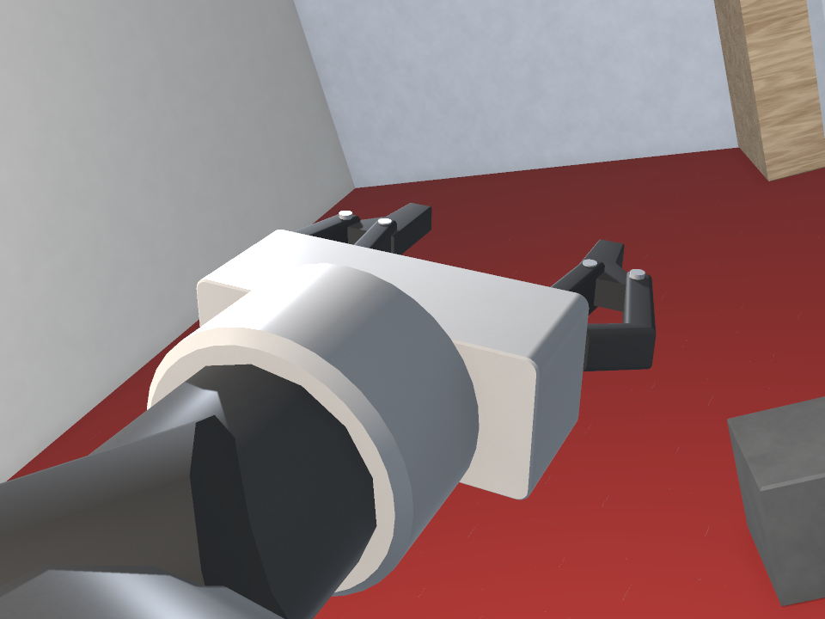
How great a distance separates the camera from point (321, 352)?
0.755 feet

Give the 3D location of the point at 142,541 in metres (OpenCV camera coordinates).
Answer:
(-0.041, 0.035, 0.163)

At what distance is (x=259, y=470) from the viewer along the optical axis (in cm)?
21.0

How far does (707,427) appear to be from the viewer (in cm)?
198.5

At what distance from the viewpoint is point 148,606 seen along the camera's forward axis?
0.139 metres

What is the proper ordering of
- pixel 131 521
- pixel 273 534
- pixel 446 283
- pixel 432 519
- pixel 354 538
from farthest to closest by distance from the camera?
pixel 432 519
pixel 446 283
pixel 354 538
pixel 273 534
pixel 131 521

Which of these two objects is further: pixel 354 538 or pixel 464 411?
pixel 464 411

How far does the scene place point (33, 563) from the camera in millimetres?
164

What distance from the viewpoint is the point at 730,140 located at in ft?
10.479

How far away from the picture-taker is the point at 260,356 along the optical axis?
23.2cm

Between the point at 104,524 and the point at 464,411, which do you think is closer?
the point at 104,524

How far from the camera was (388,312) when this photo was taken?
0.250 meters

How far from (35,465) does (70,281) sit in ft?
1.580

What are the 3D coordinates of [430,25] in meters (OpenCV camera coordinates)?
(0.057, -0.912, 3.453)

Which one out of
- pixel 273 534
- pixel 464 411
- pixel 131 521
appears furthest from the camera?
pixel 464 411

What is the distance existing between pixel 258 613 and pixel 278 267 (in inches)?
6.36

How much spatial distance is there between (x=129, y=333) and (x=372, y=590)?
1391 mm

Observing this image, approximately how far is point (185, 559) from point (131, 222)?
2932 mm

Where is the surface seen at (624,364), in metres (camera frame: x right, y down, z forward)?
(0.059, 0.016, 0.301)

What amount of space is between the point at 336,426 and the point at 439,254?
2892 mm

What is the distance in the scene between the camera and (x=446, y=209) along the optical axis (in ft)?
11.286

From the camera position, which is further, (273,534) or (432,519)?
(432,519)

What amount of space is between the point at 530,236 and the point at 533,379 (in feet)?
9.214
